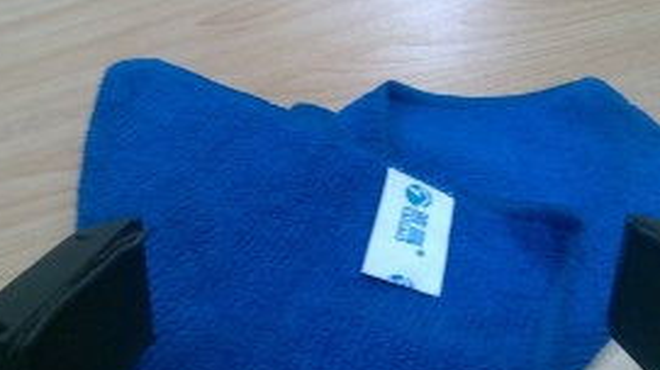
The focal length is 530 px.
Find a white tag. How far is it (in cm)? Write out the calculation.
Pixel: (405, 256)
Edges: (376, 222), (447, 241)
Span in pixels = sqrt((447 - 376)^2 + (241 - 222)^2) = 73 px
True span: about 2.2 cm
Distance = focal length * true span / span in pixels = 530 * 2.2 / 73 = 16.0 cm
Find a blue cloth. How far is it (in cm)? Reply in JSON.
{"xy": [327, 368], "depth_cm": 12.3}
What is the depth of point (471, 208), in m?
0.17
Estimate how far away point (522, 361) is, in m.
0.13
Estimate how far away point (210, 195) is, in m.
0.16
